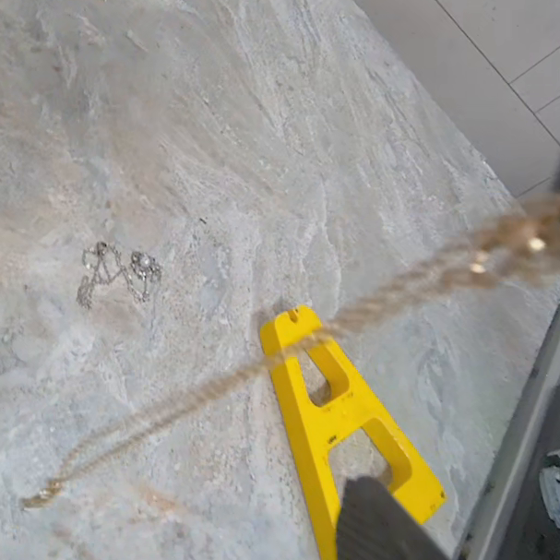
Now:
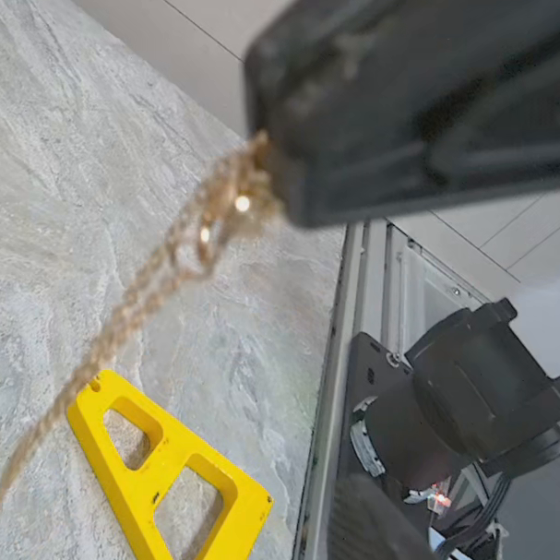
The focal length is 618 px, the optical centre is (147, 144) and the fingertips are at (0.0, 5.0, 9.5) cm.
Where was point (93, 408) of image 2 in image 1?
[288, 335]
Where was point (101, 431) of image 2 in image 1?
[292, 360]
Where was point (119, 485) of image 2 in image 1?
[301, 414]
